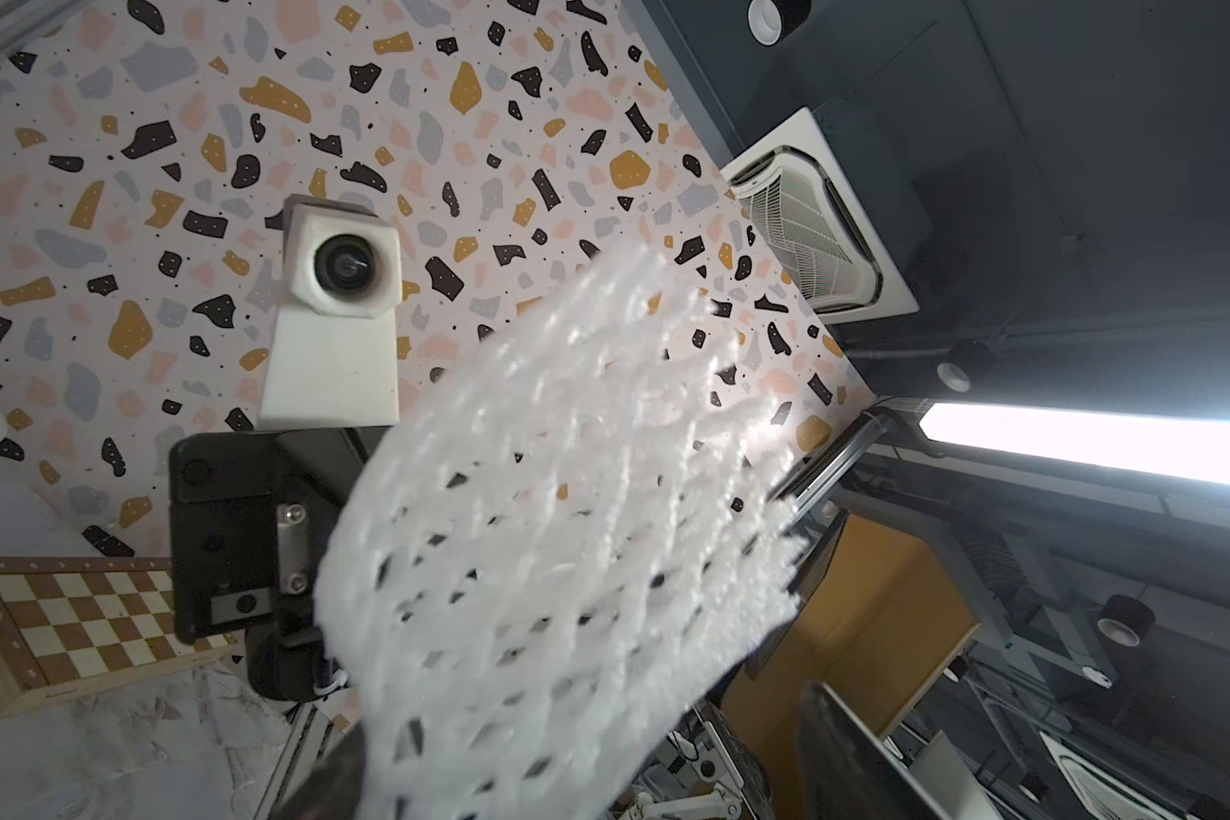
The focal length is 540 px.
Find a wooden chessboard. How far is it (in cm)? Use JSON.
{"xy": [56, 630], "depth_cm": 44.6}
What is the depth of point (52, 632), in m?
0.44
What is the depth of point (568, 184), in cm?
79.1
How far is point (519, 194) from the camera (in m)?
0.77
